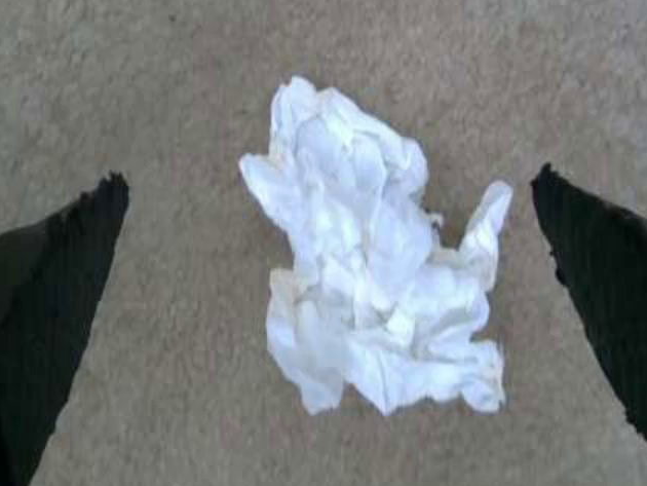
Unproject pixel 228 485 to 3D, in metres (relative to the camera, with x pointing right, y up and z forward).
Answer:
(-0.036, -0.067, 0.190)

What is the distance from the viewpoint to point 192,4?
203mm

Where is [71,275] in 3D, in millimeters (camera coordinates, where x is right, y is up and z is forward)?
(-49, -5, 94)

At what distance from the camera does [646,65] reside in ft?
0.662

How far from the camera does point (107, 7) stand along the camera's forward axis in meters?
0.203

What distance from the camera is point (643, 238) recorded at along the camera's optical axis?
0.093 m

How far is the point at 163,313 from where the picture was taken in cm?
19.4

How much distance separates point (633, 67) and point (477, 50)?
0.061m

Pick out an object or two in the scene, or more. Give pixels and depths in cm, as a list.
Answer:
- crumpled white tissue [374, 266]: 16.3 cm

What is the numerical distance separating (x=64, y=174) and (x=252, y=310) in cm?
8.9

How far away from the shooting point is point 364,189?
165 mm

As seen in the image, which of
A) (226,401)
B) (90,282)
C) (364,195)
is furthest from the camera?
(226,401)

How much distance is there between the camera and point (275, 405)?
192 mm

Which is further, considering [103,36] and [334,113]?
[103,36]

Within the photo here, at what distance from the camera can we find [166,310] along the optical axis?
194 millimetres

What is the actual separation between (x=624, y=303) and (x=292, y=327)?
0.320 ft

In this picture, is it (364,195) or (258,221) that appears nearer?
(364,195)

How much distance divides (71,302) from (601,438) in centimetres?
18.3
